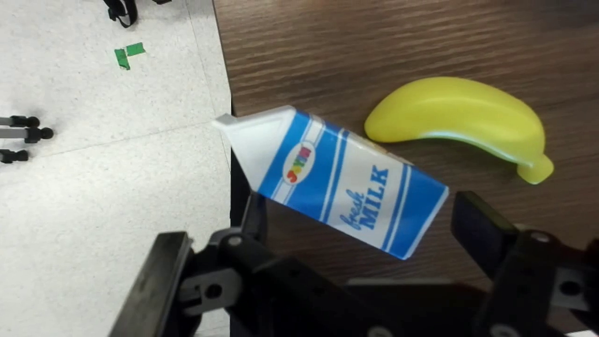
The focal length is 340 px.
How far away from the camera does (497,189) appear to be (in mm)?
198

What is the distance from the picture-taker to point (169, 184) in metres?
0.939

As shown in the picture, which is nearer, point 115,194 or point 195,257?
point 195,257

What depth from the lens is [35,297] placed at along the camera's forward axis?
3.263 feet

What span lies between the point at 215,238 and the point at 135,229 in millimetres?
953

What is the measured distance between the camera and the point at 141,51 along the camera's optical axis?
85.4 centimetres

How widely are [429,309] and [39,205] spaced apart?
1119 millimetres

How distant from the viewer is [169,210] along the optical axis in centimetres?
95.5

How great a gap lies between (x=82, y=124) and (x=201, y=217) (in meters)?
0.387

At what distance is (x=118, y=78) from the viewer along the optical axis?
0.865 metres

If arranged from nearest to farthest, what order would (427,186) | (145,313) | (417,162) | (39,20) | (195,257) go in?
(145,313)
(195,257)
(427,186)
(417,162)
(39,20)

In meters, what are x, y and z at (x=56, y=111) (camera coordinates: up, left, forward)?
(0.146, 0.616, 0.872)

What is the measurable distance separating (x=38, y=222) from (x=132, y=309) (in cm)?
109.4

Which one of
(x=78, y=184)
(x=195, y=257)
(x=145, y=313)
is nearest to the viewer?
(x=145, y=313)

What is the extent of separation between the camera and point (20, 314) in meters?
1.007

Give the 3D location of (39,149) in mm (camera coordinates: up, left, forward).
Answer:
(52, 676, 892)

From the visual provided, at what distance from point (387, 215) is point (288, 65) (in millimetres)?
93

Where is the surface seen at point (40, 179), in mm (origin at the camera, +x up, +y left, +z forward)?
(-26, 688, 911)

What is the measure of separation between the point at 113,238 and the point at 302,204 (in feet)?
3.237

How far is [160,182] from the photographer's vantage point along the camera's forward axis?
93.7 centimetres

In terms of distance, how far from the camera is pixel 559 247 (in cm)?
11.2
